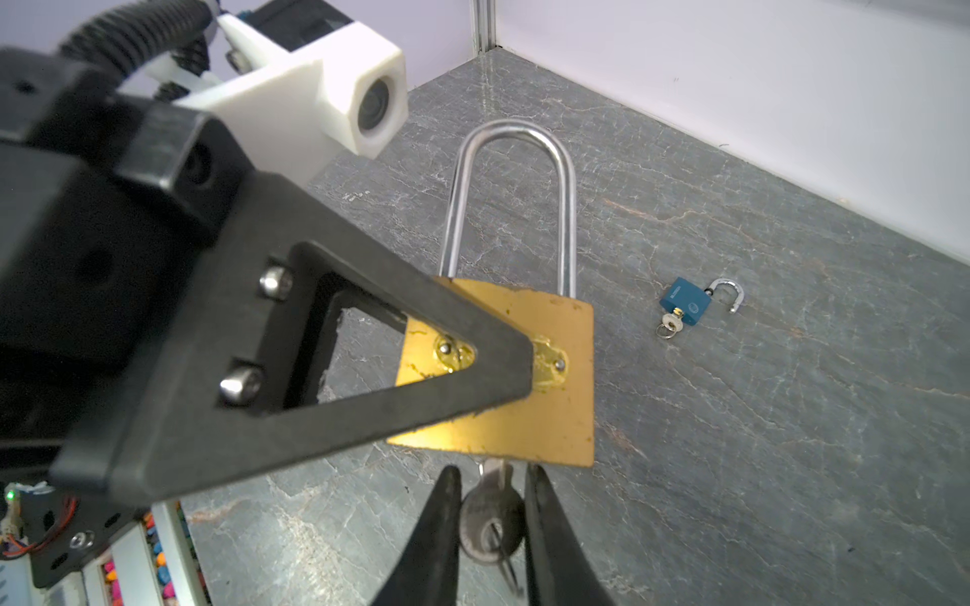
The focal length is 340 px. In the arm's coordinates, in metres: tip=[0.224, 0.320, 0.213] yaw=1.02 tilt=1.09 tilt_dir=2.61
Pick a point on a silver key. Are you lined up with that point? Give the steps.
Silver key: pixel (491, 516)
Going straight down, the gripper lands at: (486, 485)
Error right in the image ≈ 0.001 m
Error up in the image ≈ -0.008 m
Image right, in the arm's axes = (cos(yaw), sin(yaw)) = (cos(1.02), sin(1.02)) = (0.523, 0.852)
Image up, in the arm's axes = (-sin(yaw), cos(yaw)) = (-0.852, 0.523)
Move = error right · image right + error up · image up = 0.001 · (0.523, 0.852) + (-0.008) · (-0.852, 0.523) = (0.007, -0.003) m
Goal = tip + move = (0.224, 0.320) + (0.007, -0.003) = (0.231, 0.317) m
Distance to move = √(0.007² + (-0.003)²) = 0.008 m
Lined up (within 0.02 m)? 0.008 < 0.02, so yes
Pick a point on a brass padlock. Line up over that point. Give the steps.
Brass padlock: pixel (524, 415)
Going straight down, the gripper lands at: (486, 485)
Error right in the image ≈ 0.011 m
Error up in the image ≈ 0.014 m
Image right, in the arm's axes = (cos(yaw), sin(yaw)) = (cos(1.02), sin(1.02)) = (0.523, 0.852)
Image up, in the arm's axes = (-sin(yaw), cos(yaw)) = (-0.852, 0.523)
Move = error right · image right + error up · image up = 0.011 · (0.523, 0.852) + 0.014 · (-0.852, 0.523) = (-0.006, 0.017) m
Goal = tip + move = (0.224, 0.320) + (-0.006, 0.017) = (0.218, 0.337) m
Distance to move = √((-0.006)² + 0.017²) = 0.018 m
Lined up already (within 0.02 m)? 0.018 < 0.02, so yes
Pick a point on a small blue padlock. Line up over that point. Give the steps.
Small blue padlock: pixel (685, 299)
Going straight down, the gripper lands at: (486, 485)
Error right in the image ≈ 0.190 m
Error up in the image ≈ 0.176 m
Image right, in the arm's axes = (cos(yaw), sin(yaw)) = (cos(1.02), sin(1.02)) = (0.523, 0.852)
Image up, in the arm's axes = (-sin(yaw), cos(yaw)) = (-0.852, 0.523)
Move = error right · image right + error up · image up = 0.190 · (0.523, 0.852) + 0.176 · (-0.852, 0.523) = (-0.051, 0.254) m
Goal = tip + move = (0.224, 0.320) + (-0.051, 0.254) = (0.173, 0.574) m
Distance to move = √((-0.051)² + 0.254²) = 0.259 m
Lined up already (within 0.02 m)? 0.259 ≥ 0.02, so no
